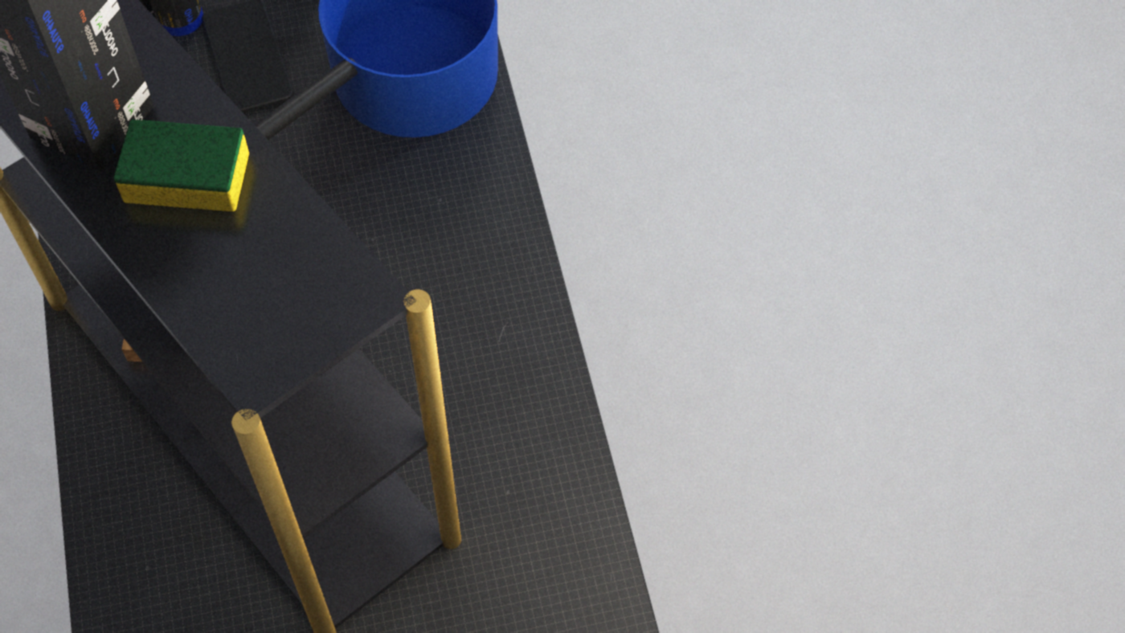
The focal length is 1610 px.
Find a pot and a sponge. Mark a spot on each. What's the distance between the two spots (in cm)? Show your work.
Pot: at (402, 51), depth ≈ 191.3 cm
Sponge: at (182, 165), depth ≈ 121.9 cm
Difference in the image plane ≈ 22.2 cm
Depth difference = 191.3 - 121.9 = 69.4 cm
Total distance = sqrt(difference in the image plane^2 + depth difference^2) = sqrt(22.2^2 + 69.4^2) = 72.9 cm
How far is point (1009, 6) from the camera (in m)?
3.03
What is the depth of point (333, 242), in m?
1.22
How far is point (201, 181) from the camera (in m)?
1.21
